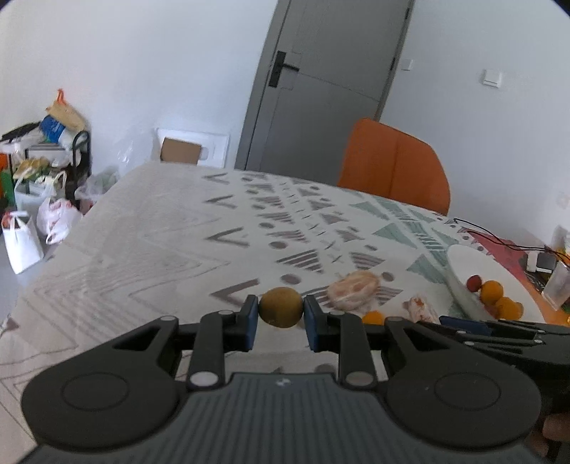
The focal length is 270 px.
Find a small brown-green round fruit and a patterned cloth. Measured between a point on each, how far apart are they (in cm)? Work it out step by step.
Small brown-green round fruit: at (281, 303), depth ≈ 14.0 cm
Patterned cloth: at (181, 240), depth ≈ 24.7 cm
Offset in the image plane ≈ 10.4 cm
Depth offset = 24.7 − 14.0 = 10.7 cm
Straight-line distance = √(offset in the image plane² + depth offset²) = √(10.4² + 10.7²) = 14.9 cm
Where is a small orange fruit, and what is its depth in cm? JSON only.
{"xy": [377, 314], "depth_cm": 20.2}
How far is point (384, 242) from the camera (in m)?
0.356
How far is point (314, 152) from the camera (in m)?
1.668
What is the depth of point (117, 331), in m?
0.144
